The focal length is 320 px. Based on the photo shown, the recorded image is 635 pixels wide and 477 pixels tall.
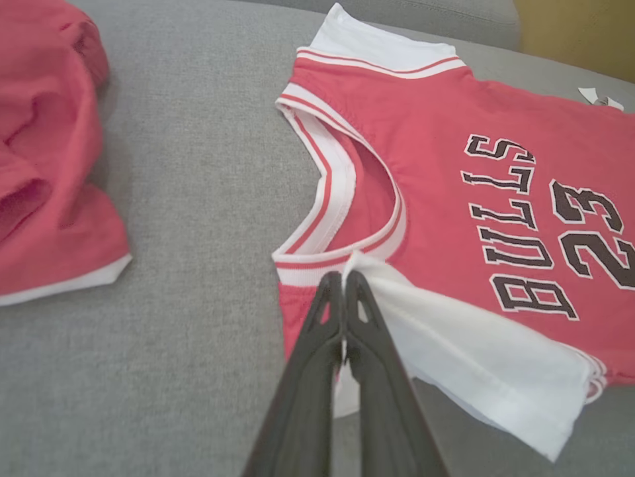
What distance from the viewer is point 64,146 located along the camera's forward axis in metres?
0.167

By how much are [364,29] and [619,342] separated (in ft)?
1.192

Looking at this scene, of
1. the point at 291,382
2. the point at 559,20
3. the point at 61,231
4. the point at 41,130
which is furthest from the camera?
the point at 559,20

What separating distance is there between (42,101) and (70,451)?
16.4 cm

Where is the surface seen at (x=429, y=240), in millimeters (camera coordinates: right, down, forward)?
(74, 1, 210)

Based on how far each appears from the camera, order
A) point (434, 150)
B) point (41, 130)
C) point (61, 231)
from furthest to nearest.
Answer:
point (434, 150) → point (41, 130) → point (61, 231)

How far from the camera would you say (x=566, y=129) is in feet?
0.977

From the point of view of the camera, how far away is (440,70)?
0.961ft

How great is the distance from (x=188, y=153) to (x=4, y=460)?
6.92 inches

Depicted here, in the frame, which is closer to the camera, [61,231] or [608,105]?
[61,231]

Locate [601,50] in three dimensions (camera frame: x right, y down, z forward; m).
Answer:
(0.500, -0.333, 0.523)

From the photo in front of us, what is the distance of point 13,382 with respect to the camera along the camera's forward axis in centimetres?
14.5

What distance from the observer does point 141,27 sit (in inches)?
10.70

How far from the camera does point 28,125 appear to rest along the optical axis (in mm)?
165

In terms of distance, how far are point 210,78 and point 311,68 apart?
0.255 ft

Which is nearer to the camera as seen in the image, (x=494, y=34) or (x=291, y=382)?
(x=291, y=382)

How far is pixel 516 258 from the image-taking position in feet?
0.710

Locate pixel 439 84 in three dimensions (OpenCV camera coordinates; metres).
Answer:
(0.110, -0.139, 0.286)

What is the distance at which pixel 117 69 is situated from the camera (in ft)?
0.791

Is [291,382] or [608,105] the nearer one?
[291,382]

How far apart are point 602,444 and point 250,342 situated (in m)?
0.238

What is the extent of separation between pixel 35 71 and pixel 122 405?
0.167 m

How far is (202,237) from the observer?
18.8 cm
